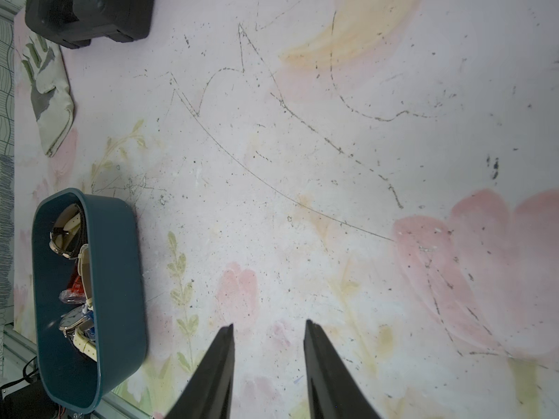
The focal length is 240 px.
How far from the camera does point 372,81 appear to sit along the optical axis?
19.0 centimetres

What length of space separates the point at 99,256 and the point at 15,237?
1.606 ft

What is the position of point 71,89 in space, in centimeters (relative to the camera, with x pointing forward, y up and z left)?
(40.2, 20.4, 37.9)

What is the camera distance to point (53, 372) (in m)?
0.302

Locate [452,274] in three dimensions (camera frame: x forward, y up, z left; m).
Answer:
(0.169, -0.042, -0.118)

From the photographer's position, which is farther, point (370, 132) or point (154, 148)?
point (154, 148)

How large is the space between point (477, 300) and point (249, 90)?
0.248 m

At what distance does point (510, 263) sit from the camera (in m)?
0.157

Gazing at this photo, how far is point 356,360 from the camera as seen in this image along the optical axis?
196 mm

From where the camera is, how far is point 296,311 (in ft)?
0.715

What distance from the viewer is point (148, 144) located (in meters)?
0.308

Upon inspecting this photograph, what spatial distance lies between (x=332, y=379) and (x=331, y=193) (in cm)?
15.1

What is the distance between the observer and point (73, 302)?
0.324 meters

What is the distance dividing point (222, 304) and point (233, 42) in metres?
0.265

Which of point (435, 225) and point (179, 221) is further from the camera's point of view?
point (179, 221)

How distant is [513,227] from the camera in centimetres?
15.6

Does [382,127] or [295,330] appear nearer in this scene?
[382,127]

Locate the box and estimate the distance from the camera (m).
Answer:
[117,291], 0.274 m
